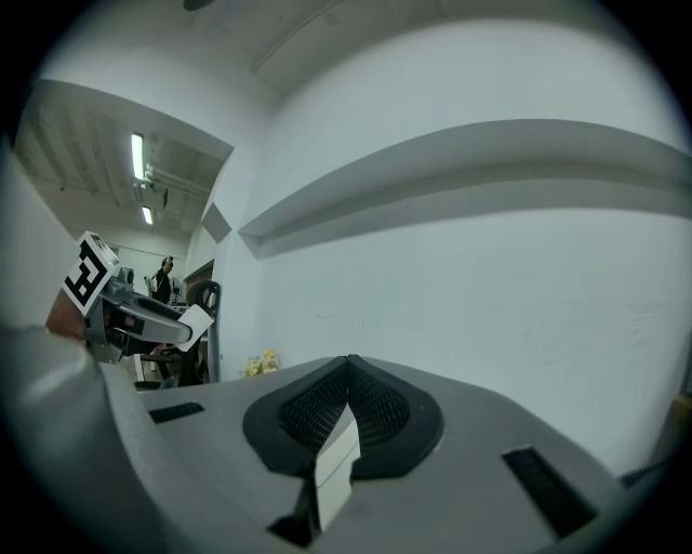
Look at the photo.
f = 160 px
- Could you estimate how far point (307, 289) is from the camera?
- 0.656 m
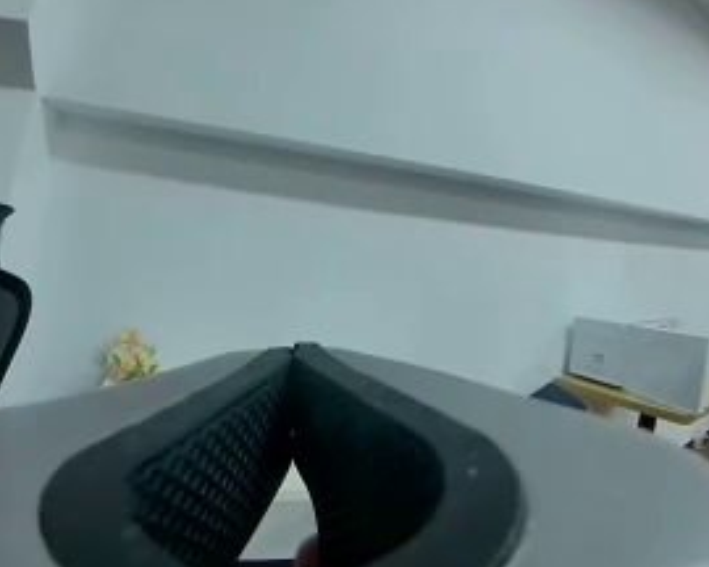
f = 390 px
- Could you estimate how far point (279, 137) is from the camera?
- 0.968 m
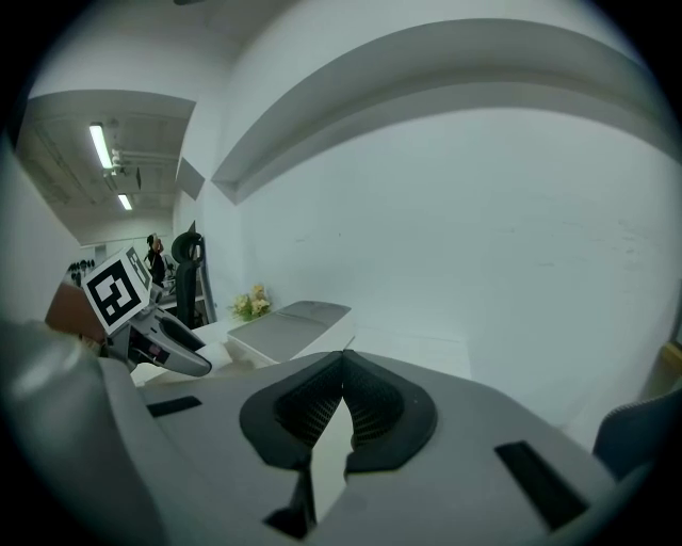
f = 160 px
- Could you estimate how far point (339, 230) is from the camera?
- 0.474 m
